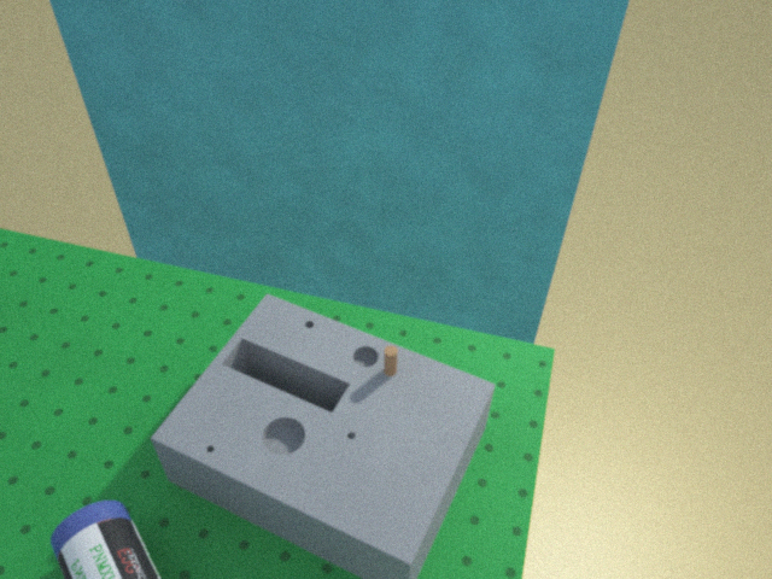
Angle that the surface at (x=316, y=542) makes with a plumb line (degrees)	0
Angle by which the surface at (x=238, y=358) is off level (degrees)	90
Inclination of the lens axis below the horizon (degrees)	48
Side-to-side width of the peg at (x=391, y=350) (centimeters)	1
